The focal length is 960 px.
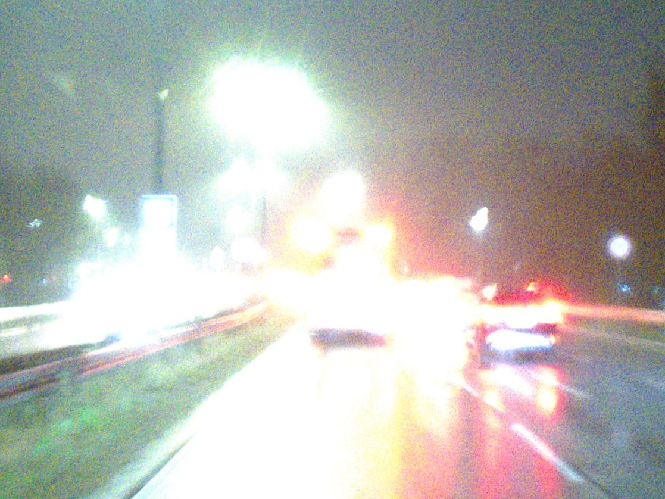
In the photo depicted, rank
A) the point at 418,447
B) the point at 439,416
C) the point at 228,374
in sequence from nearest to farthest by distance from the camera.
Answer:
the point at 418,447
the point at 439,416
the point at 228,374

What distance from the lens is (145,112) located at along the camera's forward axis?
1747cm

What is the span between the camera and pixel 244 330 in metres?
29.1

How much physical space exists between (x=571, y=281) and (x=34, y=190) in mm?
33355

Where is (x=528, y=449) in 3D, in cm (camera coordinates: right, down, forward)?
(191, 185, 922)

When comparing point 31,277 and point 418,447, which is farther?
point 31,277

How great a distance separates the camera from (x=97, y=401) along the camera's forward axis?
11.4 meters

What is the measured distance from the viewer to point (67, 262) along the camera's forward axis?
1726 cm

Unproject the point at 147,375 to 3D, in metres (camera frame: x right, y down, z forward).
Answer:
(-2.72, 1.77, 14.26)

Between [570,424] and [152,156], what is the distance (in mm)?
9465

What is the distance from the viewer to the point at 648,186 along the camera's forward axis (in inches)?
1773

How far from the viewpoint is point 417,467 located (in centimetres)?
845

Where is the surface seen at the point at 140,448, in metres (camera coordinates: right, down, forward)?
(-1.83, 1.80, 9.20)

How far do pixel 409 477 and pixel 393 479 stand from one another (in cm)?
14

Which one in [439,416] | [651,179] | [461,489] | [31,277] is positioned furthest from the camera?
[31,277]

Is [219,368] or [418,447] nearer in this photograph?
[418,447]

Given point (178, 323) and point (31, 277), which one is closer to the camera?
point (178, 323)

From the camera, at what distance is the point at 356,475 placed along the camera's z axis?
26.2 ft

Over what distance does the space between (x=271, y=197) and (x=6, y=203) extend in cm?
3276

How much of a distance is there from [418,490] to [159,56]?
1207cm

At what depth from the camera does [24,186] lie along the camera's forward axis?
60.8m

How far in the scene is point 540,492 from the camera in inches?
289

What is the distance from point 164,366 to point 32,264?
4872cm
